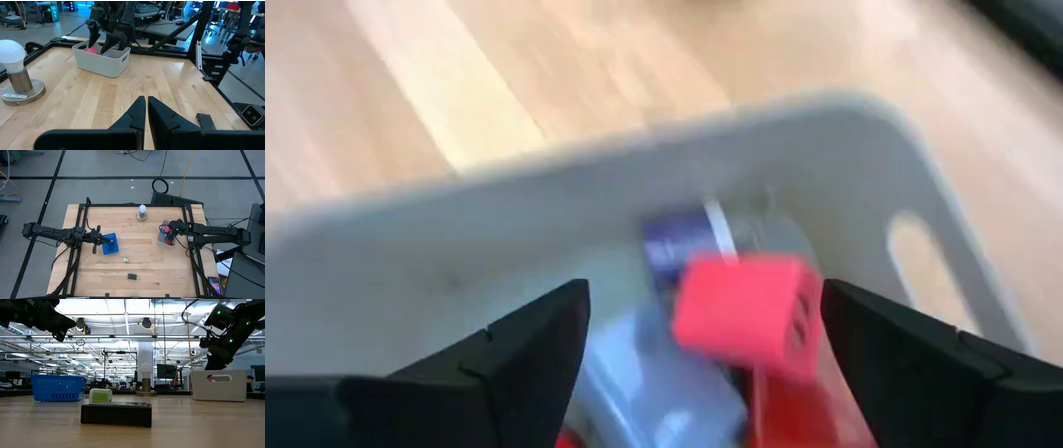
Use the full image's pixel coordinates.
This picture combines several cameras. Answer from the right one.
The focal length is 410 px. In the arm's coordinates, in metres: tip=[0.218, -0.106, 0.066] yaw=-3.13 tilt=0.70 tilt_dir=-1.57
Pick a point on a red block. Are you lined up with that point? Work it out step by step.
Red block: pixel (747, 312)
Spot straight below the gripper: (699, 304)
Gap right in the image ≈ 0.014 m
Gap up in the image ≈ -0.003 m
Image right, in the arm's axes = (cos(yaw), sin(yaw)) = (cos(-3.13), sin(-3.13)) = (-1.000, -0.012)
Image up, in the arm's axes = (-sin(yaw), cos(yaw)) = (0.012, -1.000)
Move = gap right × image right + gap up × image up = 0.014 × (-1.000, -0.012) + (-0.003) × (0.012, -1.000) = (-0.014, 0.003) m
Goal = tip + move = (0.218, -0.106) + (-0.014, 0.003) = (0.204, -0.103) m
Length of the move = √((-0.014)² + 0.003²) = 0.014 m
Lined up (within 0.02 m)? 0.014 < 0.02, so yes
